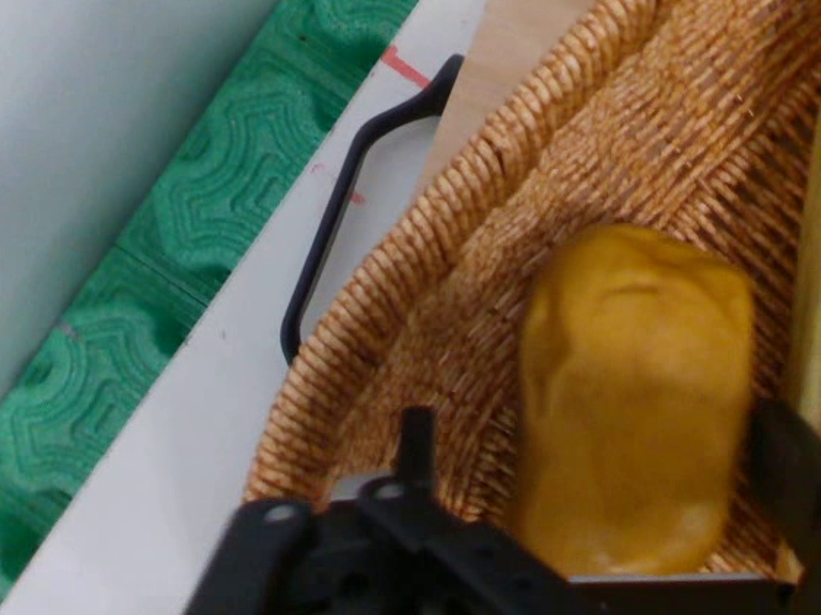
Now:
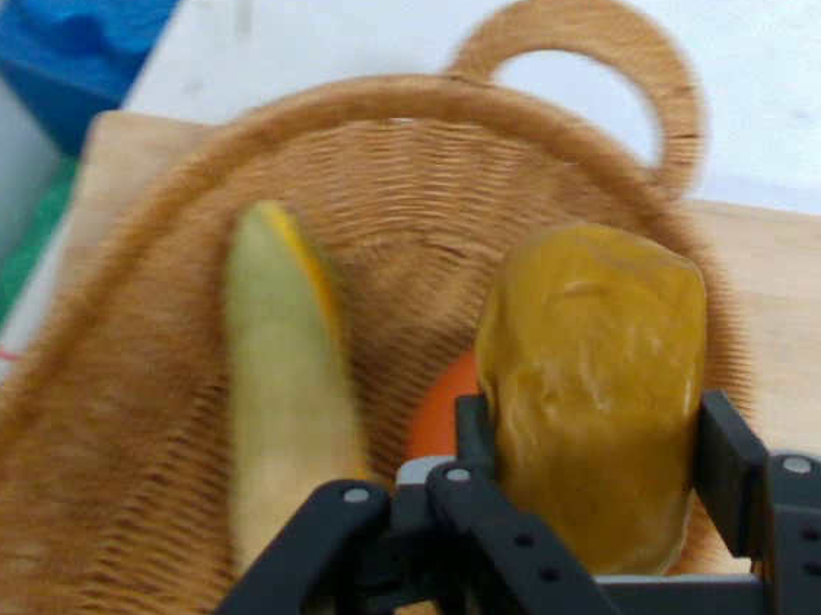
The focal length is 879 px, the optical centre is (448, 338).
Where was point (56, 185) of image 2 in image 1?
out of view
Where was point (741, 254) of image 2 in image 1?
out of view
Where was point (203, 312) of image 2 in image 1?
[764, 58]
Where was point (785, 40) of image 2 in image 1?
out of view
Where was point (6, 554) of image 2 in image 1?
[410, 379]
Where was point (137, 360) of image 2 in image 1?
[652, 117]
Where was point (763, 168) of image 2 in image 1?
out of view
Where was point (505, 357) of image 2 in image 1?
moved
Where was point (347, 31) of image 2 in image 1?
out of view
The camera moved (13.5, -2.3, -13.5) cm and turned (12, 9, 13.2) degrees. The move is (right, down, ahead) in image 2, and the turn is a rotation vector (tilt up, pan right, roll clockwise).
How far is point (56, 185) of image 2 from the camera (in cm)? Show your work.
Match in image 1: out of view, so can't triangulate
Depth by eye ≈ 70.7 cm
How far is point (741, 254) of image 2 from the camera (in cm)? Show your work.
Match in image 1: out of view, so can't triangulate
Depth by eye ≈ 44.8 cm
